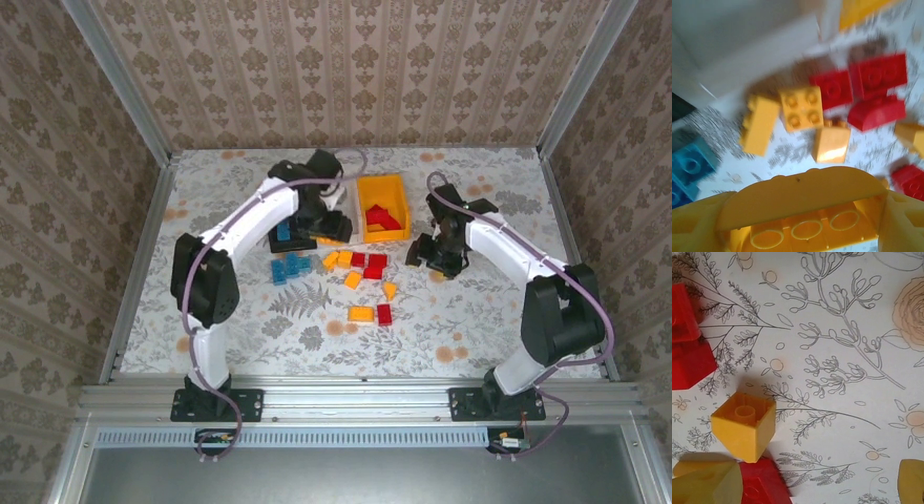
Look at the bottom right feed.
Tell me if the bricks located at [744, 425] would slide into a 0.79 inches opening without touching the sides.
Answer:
No.
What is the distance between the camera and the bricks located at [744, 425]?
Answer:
6.6 inches.
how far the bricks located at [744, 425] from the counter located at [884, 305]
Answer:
4.2 inches.
